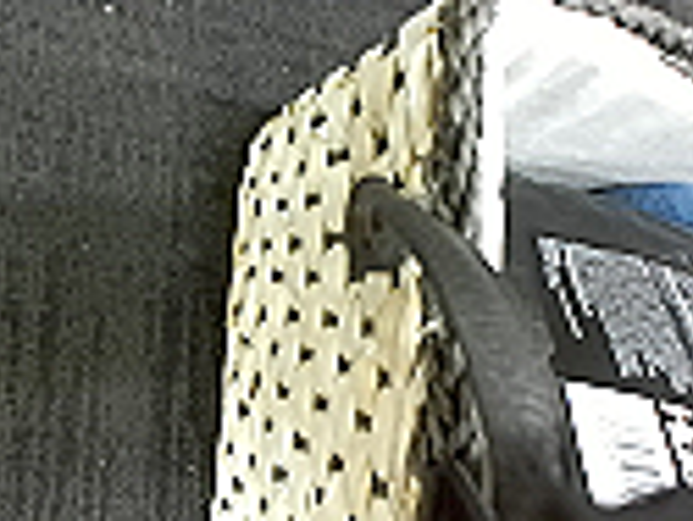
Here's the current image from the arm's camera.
> Estimate how far from the lens the spot at (224, 152) is. Measure in centimetres.
28.4
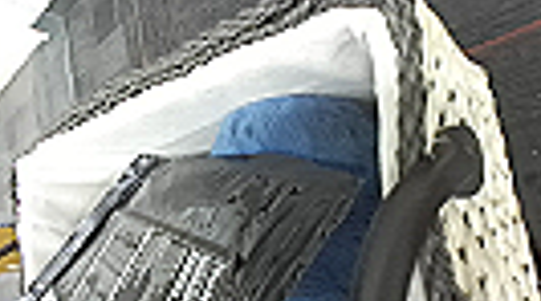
> Estimate how far from the lens the spot at (449, 266) is. Measure in centimetres.
11.9
